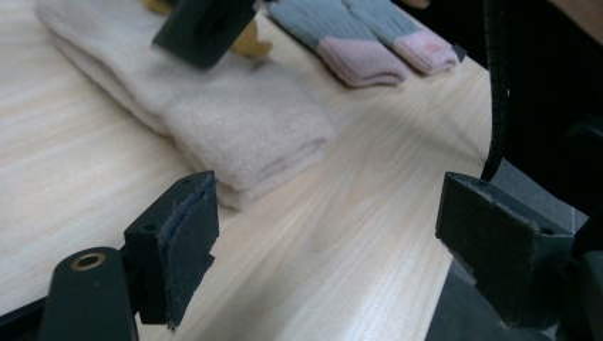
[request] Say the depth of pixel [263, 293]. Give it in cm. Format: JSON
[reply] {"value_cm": 13.5}
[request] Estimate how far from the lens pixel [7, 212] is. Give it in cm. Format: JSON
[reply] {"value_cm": 11.8}
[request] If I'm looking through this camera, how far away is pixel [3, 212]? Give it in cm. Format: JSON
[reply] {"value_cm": 11.8}
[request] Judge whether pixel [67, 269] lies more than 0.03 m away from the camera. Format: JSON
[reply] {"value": true}
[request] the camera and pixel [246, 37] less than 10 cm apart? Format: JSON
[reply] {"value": false}
